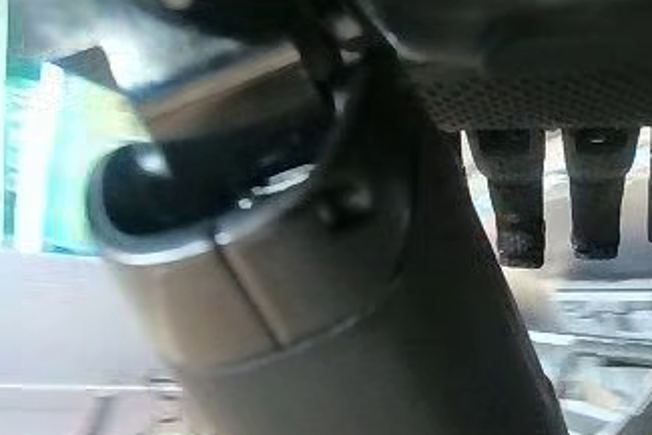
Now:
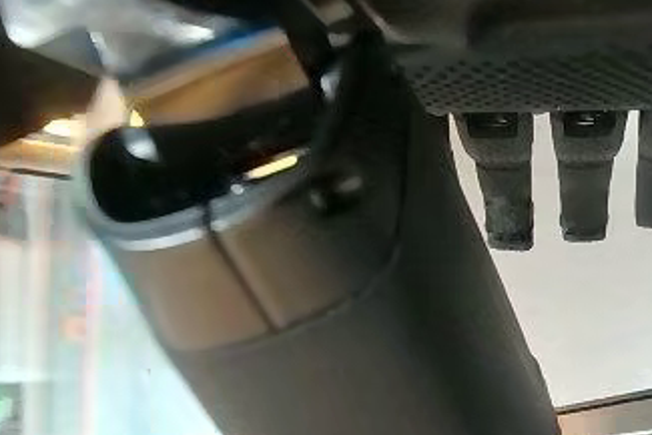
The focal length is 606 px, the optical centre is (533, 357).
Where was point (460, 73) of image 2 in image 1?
on the gripper
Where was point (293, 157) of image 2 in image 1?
moved
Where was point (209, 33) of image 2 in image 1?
moved
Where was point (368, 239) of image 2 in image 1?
on the gripper
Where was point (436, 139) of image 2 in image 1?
on the gripper
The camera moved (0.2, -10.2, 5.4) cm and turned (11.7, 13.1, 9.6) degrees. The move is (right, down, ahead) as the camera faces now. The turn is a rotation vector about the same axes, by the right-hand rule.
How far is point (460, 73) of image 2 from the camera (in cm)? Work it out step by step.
Match in image 1: it moves with the camera, so can't triangulate
Depth by eye ≈ 7.2 cm
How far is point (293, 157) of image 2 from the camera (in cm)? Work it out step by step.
Match in image 1: it moved, so can't triangulate
Depth by eye ≈ 5.6 cm
